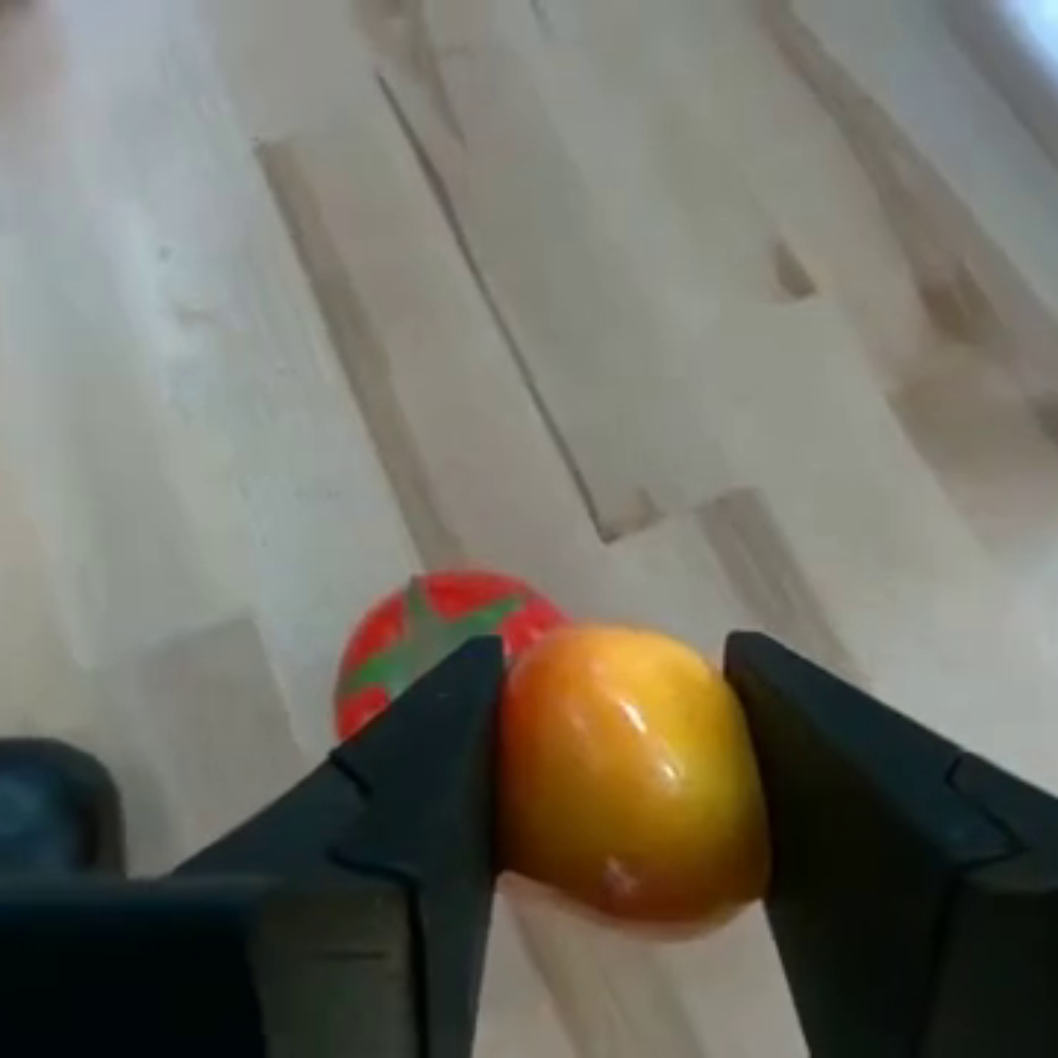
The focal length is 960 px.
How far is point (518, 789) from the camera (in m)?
0.09
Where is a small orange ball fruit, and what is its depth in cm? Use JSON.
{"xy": [630, 797], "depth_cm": 8.3}
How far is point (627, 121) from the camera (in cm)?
28.9
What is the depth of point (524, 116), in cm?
28.9
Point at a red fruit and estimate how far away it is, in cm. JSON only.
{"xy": [462, 603], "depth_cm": 19.0}
